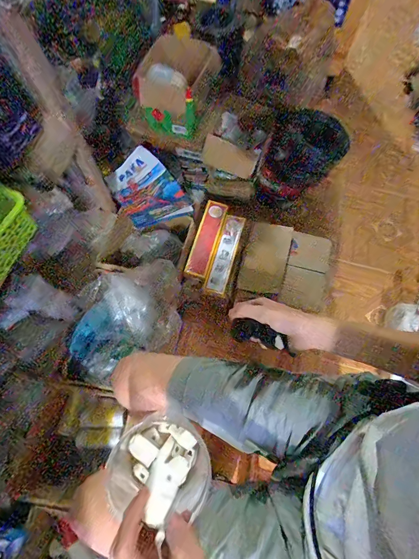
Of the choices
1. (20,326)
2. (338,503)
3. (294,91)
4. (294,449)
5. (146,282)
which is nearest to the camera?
(338,503)

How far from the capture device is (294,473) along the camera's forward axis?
45.0 centimetres

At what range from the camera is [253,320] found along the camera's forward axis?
459 millimetres

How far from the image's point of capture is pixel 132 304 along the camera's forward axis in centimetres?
87.6

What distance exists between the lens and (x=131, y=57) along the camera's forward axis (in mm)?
929

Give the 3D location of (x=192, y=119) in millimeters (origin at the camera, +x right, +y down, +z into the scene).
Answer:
(-57, -544, 1031)

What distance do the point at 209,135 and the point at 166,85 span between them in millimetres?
199

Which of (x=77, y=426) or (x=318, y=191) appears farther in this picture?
(x=318, y=191)

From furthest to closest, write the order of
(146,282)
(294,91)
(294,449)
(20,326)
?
(146,282)
(20,326)
(294,91)
(294,449)

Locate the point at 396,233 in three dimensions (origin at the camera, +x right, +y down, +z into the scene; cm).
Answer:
(69.1, -16.9, 112.1)

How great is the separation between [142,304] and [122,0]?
856 mm

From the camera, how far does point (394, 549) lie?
29.5 cm

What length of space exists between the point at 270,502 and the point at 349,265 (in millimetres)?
982

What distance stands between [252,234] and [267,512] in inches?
30.34

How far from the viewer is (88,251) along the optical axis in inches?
35.47

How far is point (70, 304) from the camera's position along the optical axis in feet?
2.77

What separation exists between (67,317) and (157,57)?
0.86 metres

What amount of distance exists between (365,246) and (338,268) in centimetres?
13.9

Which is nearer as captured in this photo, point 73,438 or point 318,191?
point 73,438

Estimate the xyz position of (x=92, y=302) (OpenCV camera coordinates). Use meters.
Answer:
(-0.334, 0.064, 0.864)

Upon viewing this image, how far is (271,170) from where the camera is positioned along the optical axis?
1.02m

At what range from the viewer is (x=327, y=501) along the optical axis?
41.4 centimetres

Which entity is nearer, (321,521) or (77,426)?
(321,521)
